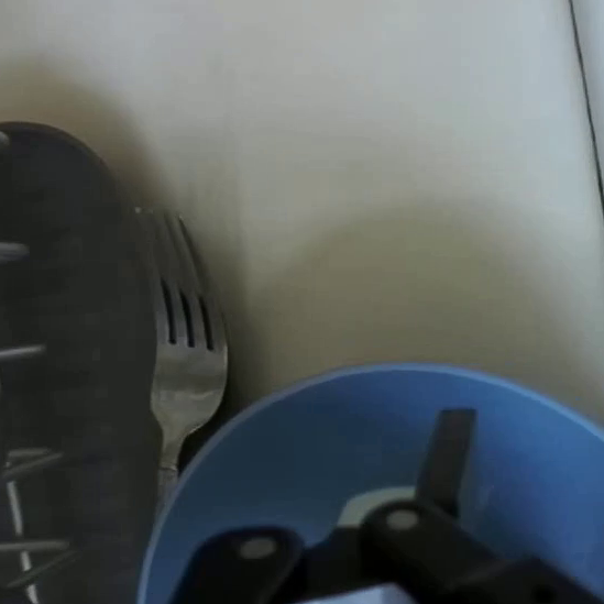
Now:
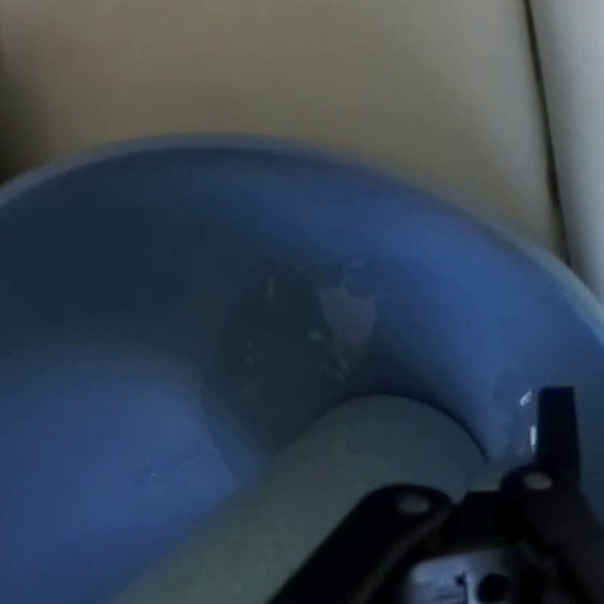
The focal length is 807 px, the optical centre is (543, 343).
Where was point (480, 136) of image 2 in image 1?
[579, 360]
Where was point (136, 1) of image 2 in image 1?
[343, 273]
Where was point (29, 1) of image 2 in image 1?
[271, 275]
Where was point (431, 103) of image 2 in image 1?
[544, 337]
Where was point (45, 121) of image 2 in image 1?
[269, 354]
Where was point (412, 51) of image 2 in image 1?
[531, 301]
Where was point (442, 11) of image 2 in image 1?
[553, 274]
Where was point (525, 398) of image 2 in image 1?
out of view
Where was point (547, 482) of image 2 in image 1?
on the gripper
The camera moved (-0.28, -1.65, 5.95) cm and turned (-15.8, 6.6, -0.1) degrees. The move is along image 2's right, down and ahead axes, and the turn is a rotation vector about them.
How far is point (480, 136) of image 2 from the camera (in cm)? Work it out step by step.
Same point in image 1: (579, 360)
Lens distortion: small
With the camera's turn undone = (579, 360) rotated by (15.8, -6.6, 0.1) degrees = (485, 132)
Disparity in x = 485 − 480 = 5 px, too small to triangulate
Depth ≈ 19.6 cm
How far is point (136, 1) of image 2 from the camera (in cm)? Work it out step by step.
Same point in image 1: (343, 273)
Lens distortion: small
With the camera's turn undone = (343, 273) rotated by (15.8, -6.6, 0.1) degrees = (223, 29)
Disparity in x = 223 − 136 = 87 px
Pixels from centre = 223 − 543 = -320 px
Depth = (focal length × move right − pixels from centre × move ahead) ÷ disparity = (807 × (-0.28) − (-320) × 5.95) ÷ 87 = (-225.96 − (-1904)) ÷ 87 = 1678.04 ÷ 87 = 19.3 cm
